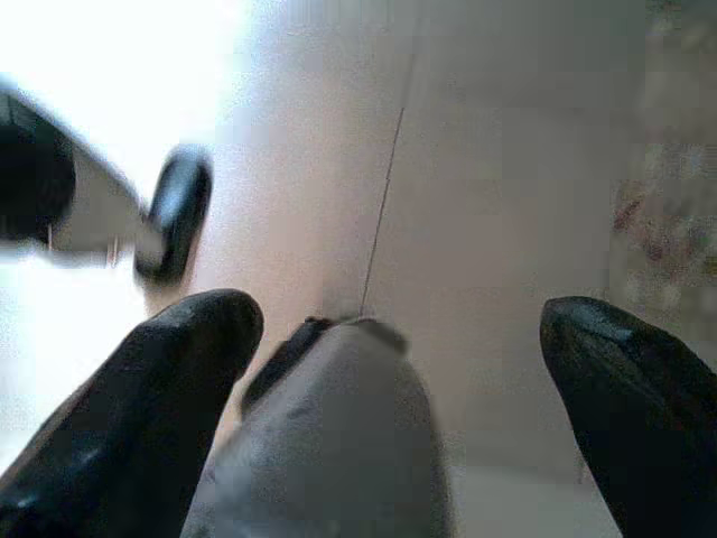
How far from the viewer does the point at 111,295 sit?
58.1 cm

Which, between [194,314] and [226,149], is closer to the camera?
[194,314]

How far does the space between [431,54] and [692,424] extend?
615 mm

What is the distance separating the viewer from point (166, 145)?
23.58 inches

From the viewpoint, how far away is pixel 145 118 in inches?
23.40

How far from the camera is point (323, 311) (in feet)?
2.026

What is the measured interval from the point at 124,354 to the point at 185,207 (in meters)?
0.536

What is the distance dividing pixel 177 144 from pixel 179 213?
104 millimetres

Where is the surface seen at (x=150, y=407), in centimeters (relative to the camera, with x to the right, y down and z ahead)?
(-2.8, 1.9, 6.1)

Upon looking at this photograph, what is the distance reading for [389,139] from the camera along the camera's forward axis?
605mm

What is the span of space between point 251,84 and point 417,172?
9.69 inches

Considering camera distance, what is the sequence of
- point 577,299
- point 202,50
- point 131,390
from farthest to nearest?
point 202,50
point 577,299
point 131,390

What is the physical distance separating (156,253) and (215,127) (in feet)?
0.613

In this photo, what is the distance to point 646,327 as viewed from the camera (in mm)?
73

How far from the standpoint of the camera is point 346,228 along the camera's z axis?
61.1 cm

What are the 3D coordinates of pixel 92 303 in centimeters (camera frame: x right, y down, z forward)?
(-34.6, 5.1, 58.7)

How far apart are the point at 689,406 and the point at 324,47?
0.615 meters

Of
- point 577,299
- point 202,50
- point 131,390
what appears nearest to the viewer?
point 131,390

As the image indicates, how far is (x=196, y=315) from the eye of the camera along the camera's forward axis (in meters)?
0.079

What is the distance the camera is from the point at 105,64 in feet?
1.924

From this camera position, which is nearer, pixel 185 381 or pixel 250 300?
pixel 185 381

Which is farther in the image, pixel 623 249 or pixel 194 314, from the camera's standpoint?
pixel 623 249

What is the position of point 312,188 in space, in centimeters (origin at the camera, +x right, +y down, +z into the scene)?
(-6.2, -10.0, 60.5)
